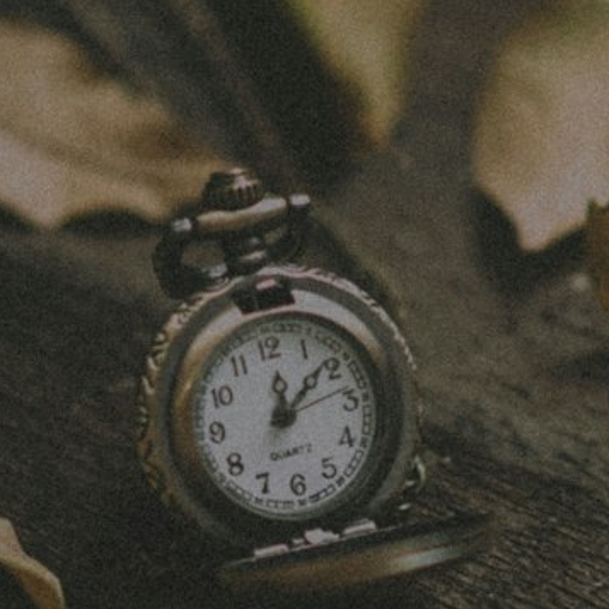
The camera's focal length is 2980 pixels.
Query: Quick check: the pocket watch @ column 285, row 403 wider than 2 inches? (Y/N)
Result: N
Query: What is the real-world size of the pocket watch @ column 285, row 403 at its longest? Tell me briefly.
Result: Probably 1.6 inches.
